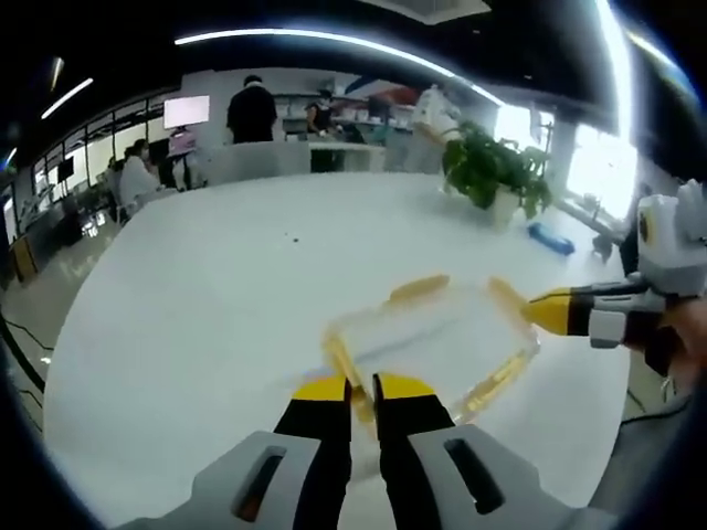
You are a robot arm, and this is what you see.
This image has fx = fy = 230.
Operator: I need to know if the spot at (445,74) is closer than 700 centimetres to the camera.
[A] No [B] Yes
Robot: B
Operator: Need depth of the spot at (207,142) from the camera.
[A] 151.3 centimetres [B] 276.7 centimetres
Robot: B
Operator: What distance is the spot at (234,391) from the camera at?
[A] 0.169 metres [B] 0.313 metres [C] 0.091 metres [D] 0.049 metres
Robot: A
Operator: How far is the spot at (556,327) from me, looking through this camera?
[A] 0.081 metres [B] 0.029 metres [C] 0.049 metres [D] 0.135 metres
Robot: D
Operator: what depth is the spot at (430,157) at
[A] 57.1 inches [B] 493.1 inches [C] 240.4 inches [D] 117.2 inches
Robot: A
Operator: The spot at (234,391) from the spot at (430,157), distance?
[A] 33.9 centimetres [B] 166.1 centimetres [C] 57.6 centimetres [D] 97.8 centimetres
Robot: B
